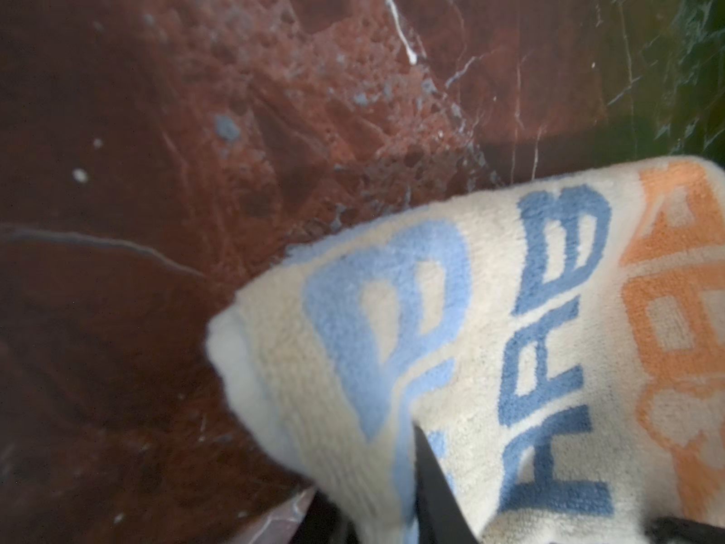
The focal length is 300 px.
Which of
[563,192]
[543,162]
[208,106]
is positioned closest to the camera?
[208,106]

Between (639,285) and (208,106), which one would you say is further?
(639,285)

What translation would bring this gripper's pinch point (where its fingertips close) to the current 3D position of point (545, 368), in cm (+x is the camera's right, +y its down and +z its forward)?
(6.2, -1.7, 1.4)

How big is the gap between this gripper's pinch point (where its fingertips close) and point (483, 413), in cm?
3.6

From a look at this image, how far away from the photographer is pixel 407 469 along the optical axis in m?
0.068

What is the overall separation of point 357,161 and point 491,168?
0.164ft

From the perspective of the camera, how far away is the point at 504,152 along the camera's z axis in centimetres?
10.3

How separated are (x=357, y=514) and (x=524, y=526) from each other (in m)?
0.081

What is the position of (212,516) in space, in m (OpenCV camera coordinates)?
(-0.039, 0.059, 0.082)

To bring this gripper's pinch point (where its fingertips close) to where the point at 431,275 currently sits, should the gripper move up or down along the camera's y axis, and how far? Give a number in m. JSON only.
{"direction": "up", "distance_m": 0.050}

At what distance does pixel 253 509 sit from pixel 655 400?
150 millimetres

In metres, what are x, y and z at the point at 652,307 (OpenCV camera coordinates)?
(0.115, 0.013, 0.113)

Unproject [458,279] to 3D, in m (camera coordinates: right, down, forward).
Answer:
(0.025, 0.002, 0.078)

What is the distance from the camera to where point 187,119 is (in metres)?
0.065

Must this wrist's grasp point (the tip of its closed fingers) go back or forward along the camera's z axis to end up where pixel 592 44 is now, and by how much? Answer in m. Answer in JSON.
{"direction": "forward", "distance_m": 0.018}

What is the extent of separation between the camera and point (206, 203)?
6.9cm

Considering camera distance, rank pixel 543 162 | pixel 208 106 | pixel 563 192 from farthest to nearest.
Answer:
pixel 543 162, pixel 563 192, pixel 208 106

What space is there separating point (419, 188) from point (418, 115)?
0.019 meters

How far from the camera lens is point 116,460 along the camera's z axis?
71 mm

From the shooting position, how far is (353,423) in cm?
6.3

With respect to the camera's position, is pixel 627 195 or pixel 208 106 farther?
pixel 627 195

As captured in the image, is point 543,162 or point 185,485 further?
point 543,162

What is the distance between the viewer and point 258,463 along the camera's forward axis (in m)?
0.085

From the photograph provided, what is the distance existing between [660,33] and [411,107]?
0.477 feet

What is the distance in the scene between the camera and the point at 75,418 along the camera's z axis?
66mm

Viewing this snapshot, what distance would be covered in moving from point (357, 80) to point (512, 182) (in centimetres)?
6.5

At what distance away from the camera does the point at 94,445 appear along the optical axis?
2.70 inches
